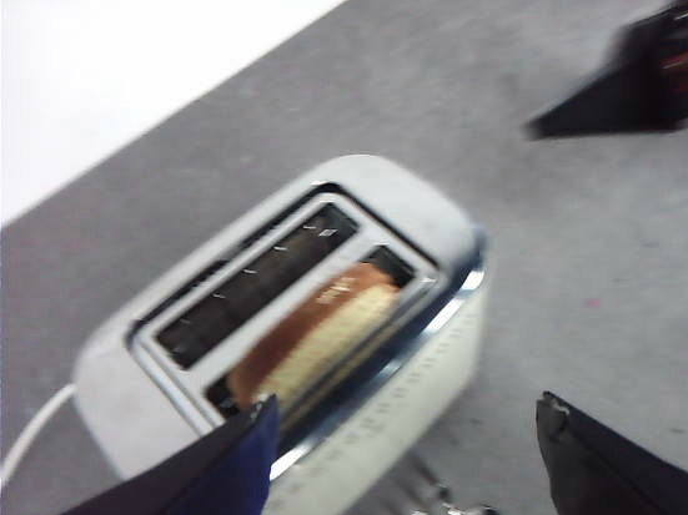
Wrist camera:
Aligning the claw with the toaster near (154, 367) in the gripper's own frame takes 5.9 in left and 3.3 in down.
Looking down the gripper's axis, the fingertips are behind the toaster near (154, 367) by 7.2 in.
